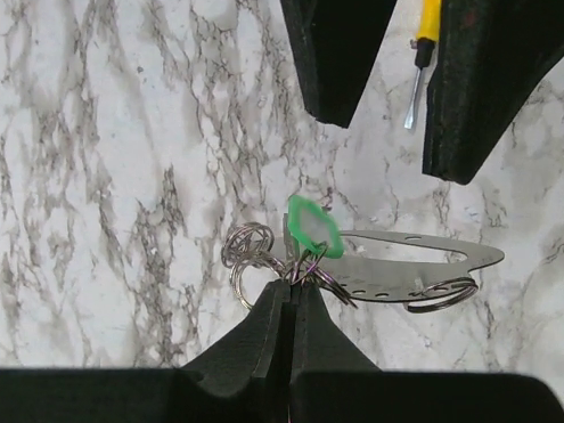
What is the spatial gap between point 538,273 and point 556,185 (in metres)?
0.07

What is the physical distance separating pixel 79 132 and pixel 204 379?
50.5 cm

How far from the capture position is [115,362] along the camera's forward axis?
1.674 feet

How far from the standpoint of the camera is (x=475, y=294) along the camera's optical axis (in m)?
0.34

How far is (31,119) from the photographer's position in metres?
0.55

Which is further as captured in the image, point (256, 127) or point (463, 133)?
point (256, 127)

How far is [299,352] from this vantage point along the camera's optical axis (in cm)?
8.5

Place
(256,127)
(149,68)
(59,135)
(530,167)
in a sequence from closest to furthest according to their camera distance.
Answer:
(530,167) → (256,127) → (149,68) → (59,135)

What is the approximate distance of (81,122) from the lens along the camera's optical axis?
1.679 ft

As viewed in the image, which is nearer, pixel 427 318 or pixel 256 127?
pixel 427 318

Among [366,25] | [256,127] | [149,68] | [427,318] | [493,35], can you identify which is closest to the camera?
[493,35]

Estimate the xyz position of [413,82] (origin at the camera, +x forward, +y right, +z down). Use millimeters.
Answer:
(358, 106, -103)

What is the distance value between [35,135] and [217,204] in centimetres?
25.8

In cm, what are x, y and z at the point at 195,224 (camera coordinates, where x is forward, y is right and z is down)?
(45.4, -8.6, 1.3)

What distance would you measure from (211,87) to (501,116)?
37.4cm

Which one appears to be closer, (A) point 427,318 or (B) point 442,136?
(B) point 442,136

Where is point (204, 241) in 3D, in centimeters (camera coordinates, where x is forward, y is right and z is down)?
(45.0, -7.6, 3.0)

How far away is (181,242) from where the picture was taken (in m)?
0.46

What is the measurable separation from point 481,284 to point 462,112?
0.29m

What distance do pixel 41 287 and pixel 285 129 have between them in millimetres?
369

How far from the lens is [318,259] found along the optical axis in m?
0.14

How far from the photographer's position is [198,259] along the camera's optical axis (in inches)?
17.90

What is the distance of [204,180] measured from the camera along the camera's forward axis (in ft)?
1.47
